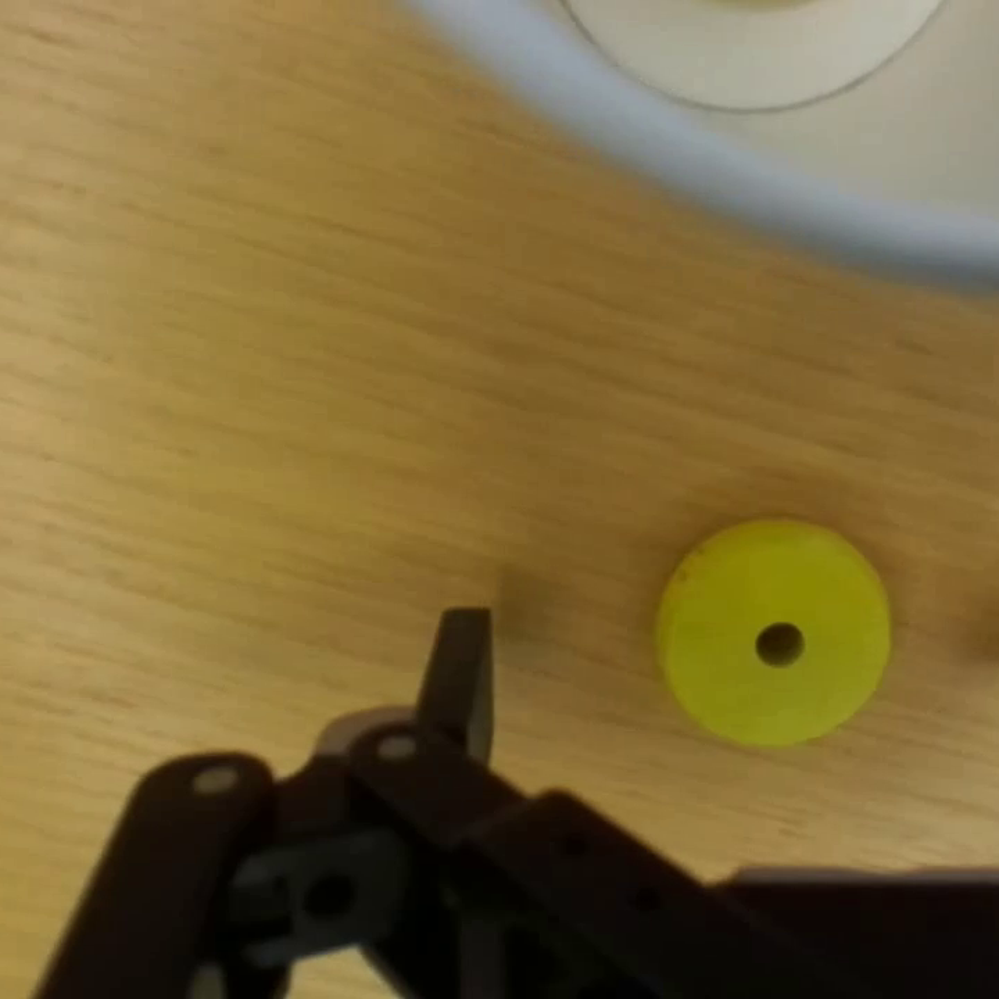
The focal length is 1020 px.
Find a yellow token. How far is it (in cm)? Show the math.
Position in the image: (772, 612)
Edges: (656, 633), (888, 633)
Apparent size = 888 - 656 = 232 px
Physical size: about 3.6 cm
Depth = focal length * physical size / apparent size = 1020 * 3.6 / 232 = 15.8 cm
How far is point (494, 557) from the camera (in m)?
0.17
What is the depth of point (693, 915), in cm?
8.2
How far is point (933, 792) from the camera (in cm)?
17.7
